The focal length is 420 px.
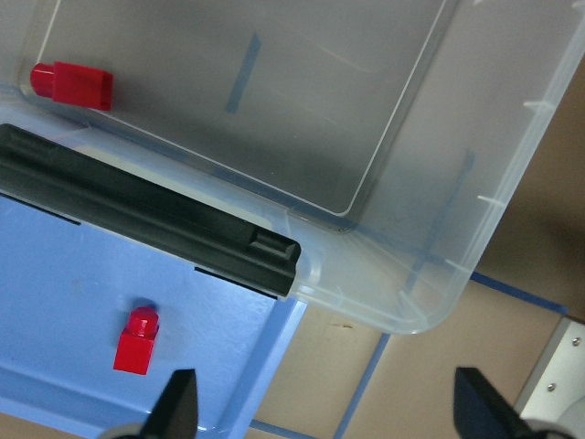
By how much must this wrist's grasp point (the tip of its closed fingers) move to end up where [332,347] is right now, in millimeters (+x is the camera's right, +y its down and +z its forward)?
(27, 79, 292)

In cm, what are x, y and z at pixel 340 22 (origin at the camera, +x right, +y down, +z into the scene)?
(4.0, -18.0, 38.6)

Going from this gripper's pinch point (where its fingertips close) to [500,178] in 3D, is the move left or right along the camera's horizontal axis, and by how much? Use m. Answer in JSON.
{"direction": "right", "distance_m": 0.113}

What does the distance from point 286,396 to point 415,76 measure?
1.166 feet

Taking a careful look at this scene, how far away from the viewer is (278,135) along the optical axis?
39.9 cm

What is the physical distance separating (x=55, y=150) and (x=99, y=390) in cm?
30.0

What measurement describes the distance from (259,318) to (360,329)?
0.110m

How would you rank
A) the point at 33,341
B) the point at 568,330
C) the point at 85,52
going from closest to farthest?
the point at 85,52 → the point at 33,341 → the point at 568,330

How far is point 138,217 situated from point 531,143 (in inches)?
9.13

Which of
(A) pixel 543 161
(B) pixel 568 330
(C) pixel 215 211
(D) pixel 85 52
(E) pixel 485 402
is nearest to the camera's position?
(E) pixel 485 402

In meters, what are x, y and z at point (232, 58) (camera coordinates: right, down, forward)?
(-0.057, -0.144, 0.380)

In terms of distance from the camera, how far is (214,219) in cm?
24.3

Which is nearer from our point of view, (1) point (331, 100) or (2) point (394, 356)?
(1) point (331, 100)

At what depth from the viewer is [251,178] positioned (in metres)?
0.404

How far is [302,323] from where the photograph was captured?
44.2 cm

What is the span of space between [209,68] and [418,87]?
198 mm

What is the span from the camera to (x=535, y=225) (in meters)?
0.454

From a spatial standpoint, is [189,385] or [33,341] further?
[33,341]

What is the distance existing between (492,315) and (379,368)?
0.138m

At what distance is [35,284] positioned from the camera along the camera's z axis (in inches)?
15.68

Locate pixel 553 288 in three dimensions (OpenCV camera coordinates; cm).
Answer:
(28.8, 7.8, 47.3)

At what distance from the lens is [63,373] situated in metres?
0.419

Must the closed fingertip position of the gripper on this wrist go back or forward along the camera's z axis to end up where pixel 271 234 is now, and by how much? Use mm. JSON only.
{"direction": "forward", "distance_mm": 90}

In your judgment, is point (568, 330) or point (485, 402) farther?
point (568, 330)

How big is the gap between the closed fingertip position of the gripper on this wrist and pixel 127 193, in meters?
0.147

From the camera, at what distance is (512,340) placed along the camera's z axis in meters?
0.480

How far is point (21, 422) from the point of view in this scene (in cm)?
42.4
